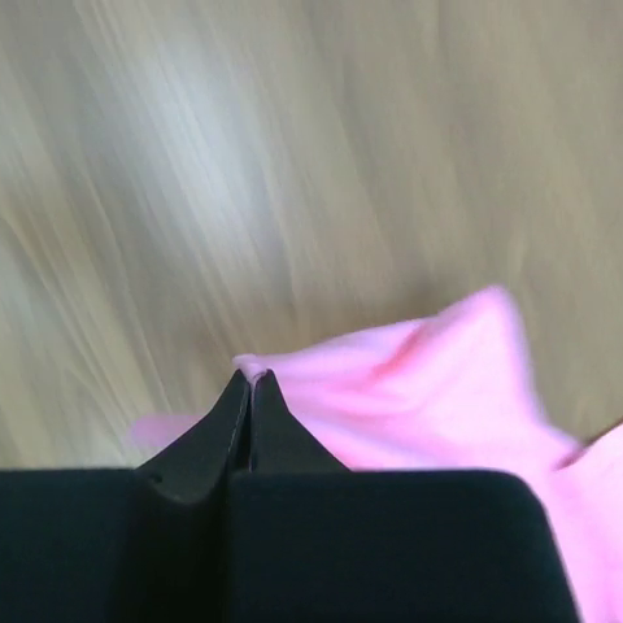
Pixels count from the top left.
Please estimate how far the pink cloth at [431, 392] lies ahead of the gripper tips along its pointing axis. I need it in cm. 8.5 centimetres
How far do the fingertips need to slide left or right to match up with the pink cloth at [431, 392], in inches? 4.0 inches right
